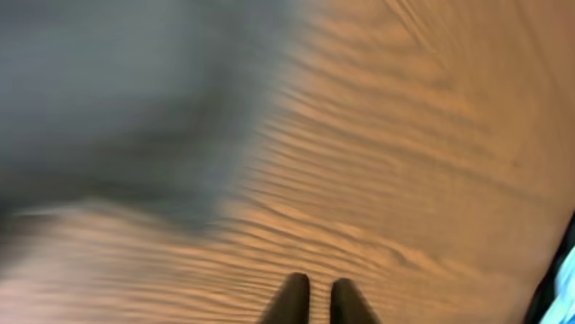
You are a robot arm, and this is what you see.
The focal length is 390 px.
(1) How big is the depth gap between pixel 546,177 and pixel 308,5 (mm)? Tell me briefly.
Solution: 275 mm more distance.
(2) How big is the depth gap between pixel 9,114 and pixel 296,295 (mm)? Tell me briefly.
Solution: 46 mm more distance.
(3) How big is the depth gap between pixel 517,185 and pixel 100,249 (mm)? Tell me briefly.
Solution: 243 mm more distance.
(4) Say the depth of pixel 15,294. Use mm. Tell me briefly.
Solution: Close to 146 mm.
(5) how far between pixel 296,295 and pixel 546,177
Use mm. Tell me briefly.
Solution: 486 mm or so.
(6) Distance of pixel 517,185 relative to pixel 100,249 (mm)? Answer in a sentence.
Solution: It's about 402 mm.
